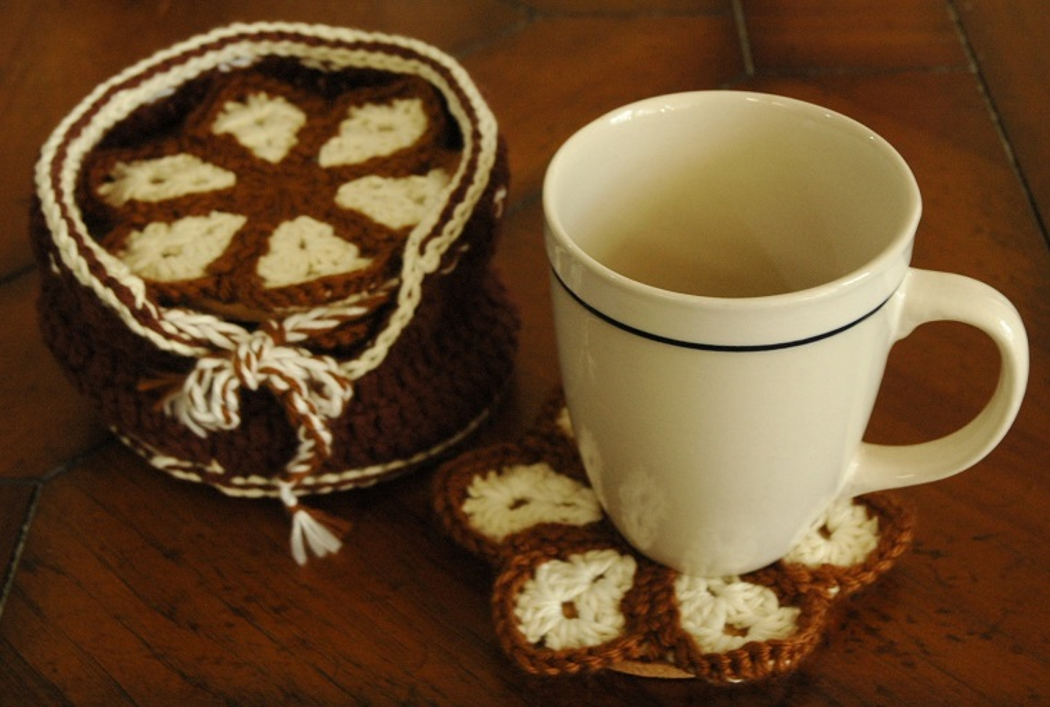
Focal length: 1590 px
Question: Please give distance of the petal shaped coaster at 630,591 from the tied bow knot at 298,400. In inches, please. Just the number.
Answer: 3.9

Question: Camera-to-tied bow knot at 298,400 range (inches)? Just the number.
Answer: 16.2

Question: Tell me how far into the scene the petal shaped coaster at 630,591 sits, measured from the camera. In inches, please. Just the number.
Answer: 15.7

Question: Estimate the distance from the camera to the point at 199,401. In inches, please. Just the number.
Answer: 16.2

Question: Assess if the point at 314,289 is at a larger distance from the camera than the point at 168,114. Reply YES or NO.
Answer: NO

